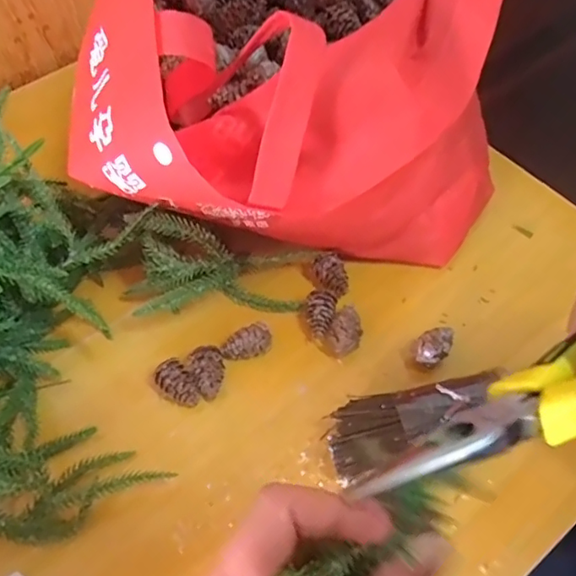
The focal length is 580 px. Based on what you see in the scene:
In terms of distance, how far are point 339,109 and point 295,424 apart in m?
0.200

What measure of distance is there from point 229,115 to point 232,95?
1.5cm

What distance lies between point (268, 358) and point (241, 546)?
0.241 metres

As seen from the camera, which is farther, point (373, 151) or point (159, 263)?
point (159, 263)

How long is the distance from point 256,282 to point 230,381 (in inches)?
3.70

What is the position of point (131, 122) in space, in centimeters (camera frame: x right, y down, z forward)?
(-8.3, -8.8, 30.7)

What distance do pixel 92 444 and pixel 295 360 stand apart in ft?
0.478

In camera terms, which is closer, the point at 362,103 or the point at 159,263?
the point at 362,103

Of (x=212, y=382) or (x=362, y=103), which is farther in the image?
(x=212, y=382)

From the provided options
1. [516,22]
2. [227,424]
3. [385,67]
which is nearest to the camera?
[385,67]

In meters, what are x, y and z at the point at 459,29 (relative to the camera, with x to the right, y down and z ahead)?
(0.110, -0.167, 0.376)

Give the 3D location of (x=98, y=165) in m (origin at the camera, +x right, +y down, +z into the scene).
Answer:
(-0.111, -0.072, 0.337)

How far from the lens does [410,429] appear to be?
351 mm

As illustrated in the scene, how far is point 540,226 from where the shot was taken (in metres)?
0.464

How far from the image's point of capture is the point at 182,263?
1.283 feet

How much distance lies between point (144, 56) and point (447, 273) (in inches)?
10.47

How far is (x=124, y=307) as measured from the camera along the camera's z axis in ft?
1.412

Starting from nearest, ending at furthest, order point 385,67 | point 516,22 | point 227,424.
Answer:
point 385,67, point 227,424, point 516,22

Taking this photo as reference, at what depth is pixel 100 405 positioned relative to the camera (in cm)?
39.4

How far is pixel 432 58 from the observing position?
1.247 ft

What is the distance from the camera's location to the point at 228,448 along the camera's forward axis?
0.373 meters

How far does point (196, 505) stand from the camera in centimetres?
35.2

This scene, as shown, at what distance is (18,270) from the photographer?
368 mm
